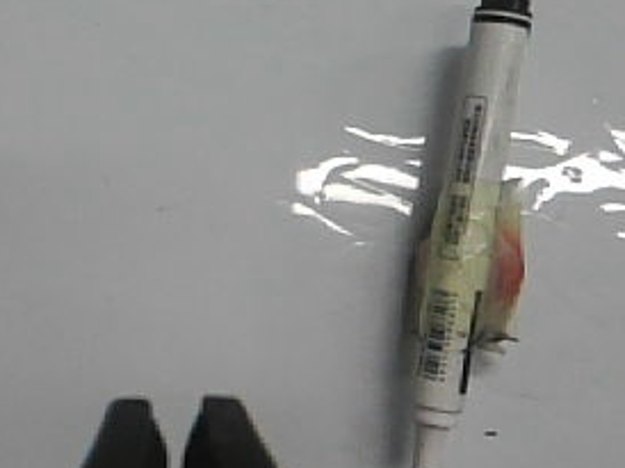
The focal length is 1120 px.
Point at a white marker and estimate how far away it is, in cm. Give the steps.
Pixel: (464, 227)
Opposite edges: (429, 241), (492, 251)
Span in pixels = √((492 - 429)² + (251 - 241)²) = 64 px
Real span ≈ 1.6 cm
Distance from the camera = focal length · real span / span in pixels = 1120 · 1.6 / 64 = 28.0 cm
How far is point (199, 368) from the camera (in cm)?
31.9
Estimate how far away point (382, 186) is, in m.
0.32
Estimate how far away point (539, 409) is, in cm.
31.8
